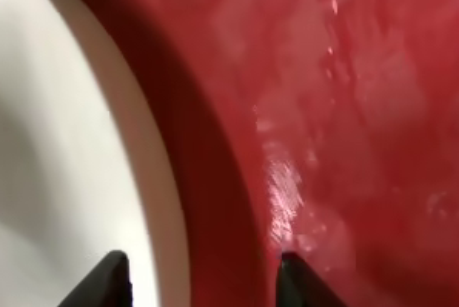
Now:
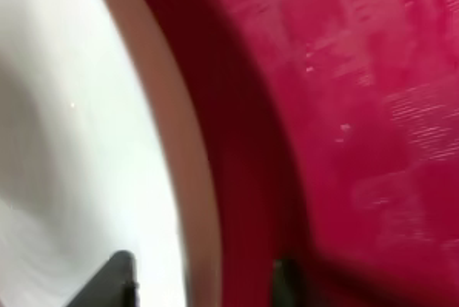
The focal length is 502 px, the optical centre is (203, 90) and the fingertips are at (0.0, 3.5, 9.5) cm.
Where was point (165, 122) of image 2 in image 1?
[138, 160]
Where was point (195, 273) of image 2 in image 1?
[166, 286]
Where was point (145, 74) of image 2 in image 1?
[120, 117]
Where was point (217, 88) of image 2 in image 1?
[185, 132]
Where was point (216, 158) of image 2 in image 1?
[185, 195]
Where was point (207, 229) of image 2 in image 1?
[177, 251]
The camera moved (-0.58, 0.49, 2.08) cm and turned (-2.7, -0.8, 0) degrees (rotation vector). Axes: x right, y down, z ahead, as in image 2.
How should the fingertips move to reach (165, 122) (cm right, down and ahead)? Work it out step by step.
In image 1: (138, 160)
Lens distortion: small
Corrected for the turn = (138, 160) rotated by (2.7, 0.8, 0) degrees = (145, 136)
Shift in x = 145 − 165 = -20 px
Pixels from centre = 145 − 203 = -58 px
Depth = (focal length × move right − pixels from centre × move ahead) / shift = (502 × (-0.58) − (-58) × 2.08) / (-20) = (-291.16 − (-120.64)) / (-20) = -170.52 / (-20) = 8.5 cm
Right of the camera = (x − centre x) × depth / focal length = (165 − 203) × 8.5 / 502 = -0.6 cm
Down from the camera = (y − centre y) × depth / focal length = (122 − 90) × 8.5 / 502 = 0.5 cm
From the fingertips = (right, down, depth) − fingertips = (-0.6, 0.5, 8.5) − (0.0, 3.5, 9.5) = (-0.6, -3.0, -1.0) cm
Would the fingertips close on that exact spot? no
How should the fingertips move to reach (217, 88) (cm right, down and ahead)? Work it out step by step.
In image 1: (185, 132)
Lens distortion: small
Corrected for the turn = (185, 132) rotated by (2.7, 0.8, 0) degrees = (192, 108)
Shift in x = 192 − 217 = -25 px
Pixels from centre = 192 − 203 = -11 px
Depth = (focal length × move right − pixels from centre × move ahead) / shift = (502 × (-0.58) − (-11) × 2.08) / (-25) = (-291.16 − (-22.88)) / (-25) = -268.28 / (-25) = 10.7 cm
Right of the camera = (x − centre x) × depth / focal length = (217 − 203) × 10.7 / 502 = 0.3 cm
Down from the camera = (y − centre y) × depth / focal length = (88 − 90) × 10.7 / 502 = 0.0 cm
From the fingertips = (right, down, depth) − fingertips = (0.3, 0.0, 10.7) − (0.0, 3.5, 9.5) = (0.3, -3.5, 1.2) cm
Would the fingertips close on that exact spot? no
